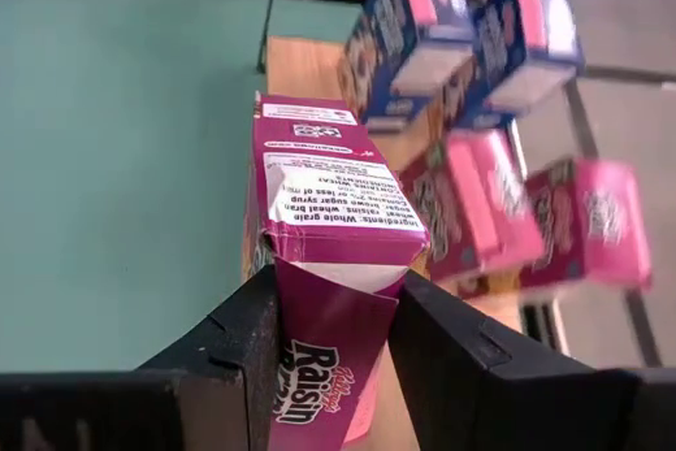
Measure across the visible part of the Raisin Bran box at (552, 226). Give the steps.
Actual size ≈ 7.0 cm
Endpoints: (549, 166), (555, 284)
Apparent size = sqrt((555 - 549)^2 + (284 - 166)^2) = 118 px
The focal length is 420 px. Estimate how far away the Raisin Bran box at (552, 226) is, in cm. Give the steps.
Depth = focal length * actual size / apparent size = 420 * 7.0 / 118 = 24.9 cm
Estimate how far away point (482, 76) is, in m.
0.296
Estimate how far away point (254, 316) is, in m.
0.076
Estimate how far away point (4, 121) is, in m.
0.334
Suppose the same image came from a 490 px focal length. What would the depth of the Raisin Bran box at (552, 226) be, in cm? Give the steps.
Depth = focal length * actual size / apparent size = 490 * 7.0 / 118 = 29.1 cm
